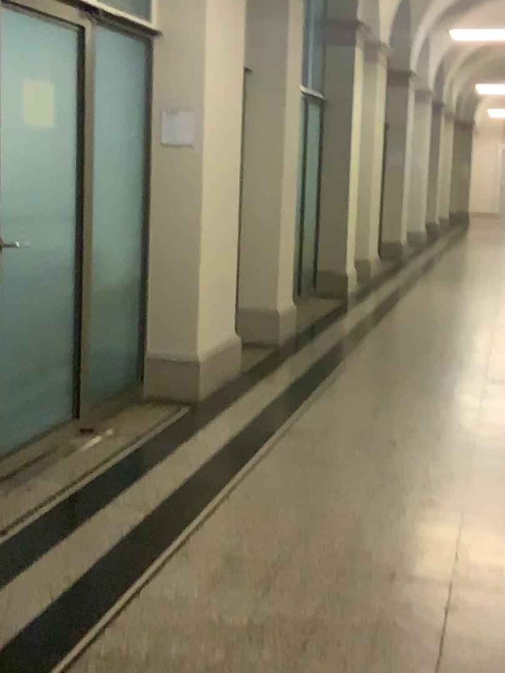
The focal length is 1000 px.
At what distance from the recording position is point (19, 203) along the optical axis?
4586mm

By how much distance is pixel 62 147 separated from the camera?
4.97 meters

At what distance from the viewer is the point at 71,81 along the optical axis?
4.95 metres

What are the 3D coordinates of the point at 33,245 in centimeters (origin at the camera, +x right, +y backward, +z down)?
(-103, -477, -43)

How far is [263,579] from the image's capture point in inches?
136

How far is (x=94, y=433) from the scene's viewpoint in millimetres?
5058

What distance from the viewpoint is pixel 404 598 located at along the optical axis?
3.32 metres

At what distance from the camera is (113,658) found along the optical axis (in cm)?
291

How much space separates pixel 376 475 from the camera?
4.49 metres

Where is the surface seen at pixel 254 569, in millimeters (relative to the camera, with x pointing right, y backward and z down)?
(9, -3523, 801)

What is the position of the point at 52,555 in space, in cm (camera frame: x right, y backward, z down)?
(-70, -362, 76)

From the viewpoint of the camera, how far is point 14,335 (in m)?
4.65
